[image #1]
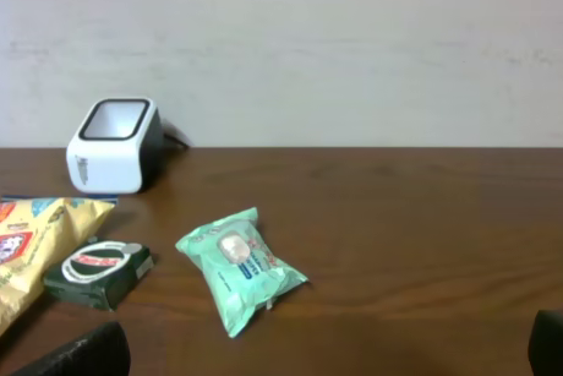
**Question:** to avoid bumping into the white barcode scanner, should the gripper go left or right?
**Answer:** Right.

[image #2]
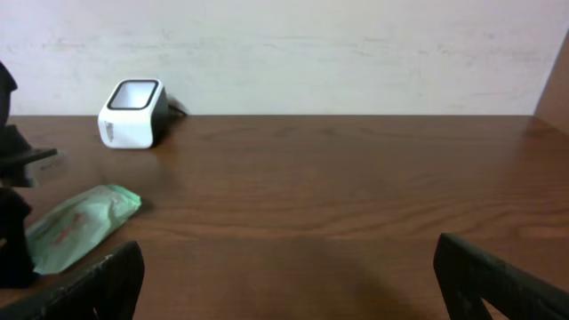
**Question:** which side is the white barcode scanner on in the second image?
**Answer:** Left.

